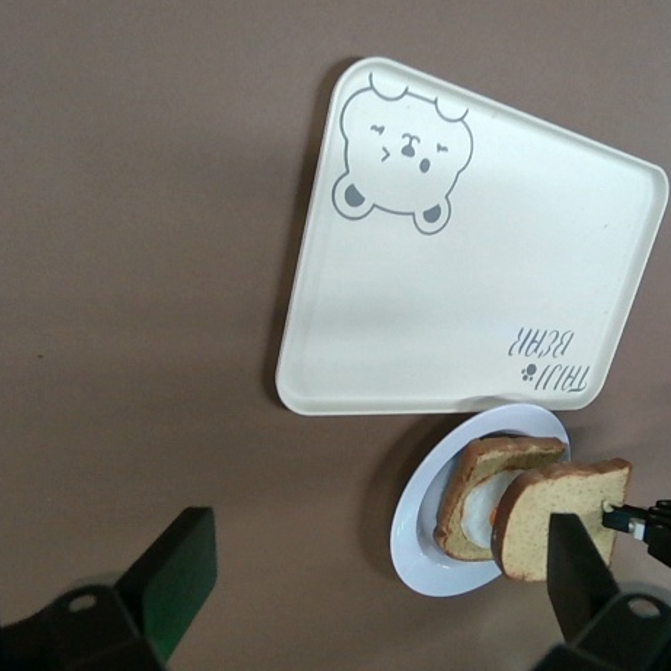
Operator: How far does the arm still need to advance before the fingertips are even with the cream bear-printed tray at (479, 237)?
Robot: 32.9 cm
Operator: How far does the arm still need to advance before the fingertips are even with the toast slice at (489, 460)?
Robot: 35.2 cm
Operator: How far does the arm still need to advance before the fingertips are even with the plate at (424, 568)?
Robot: 36.6 cm
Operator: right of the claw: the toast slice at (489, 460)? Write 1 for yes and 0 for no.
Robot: 1
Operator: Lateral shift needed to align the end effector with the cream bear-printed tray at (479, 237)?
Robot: 6.2 cm right
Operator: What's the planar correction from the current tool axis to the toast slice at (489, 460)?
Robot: 7.6 cm right and 9.2 cm down
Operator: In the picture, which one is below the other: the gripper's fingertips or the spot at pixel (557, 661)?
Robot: The spot at pixel (557, 661)
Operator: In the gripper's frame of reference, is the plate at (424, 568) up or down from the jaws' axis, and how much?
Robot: 20.4 cm down
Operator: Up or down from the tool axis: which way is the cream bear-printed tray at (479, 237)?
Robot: Up
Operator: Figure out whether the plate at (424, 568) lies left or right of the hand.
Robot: Right
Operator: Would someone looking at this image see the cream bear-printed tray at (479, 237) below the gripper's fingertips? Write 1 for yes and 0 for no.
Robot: 0
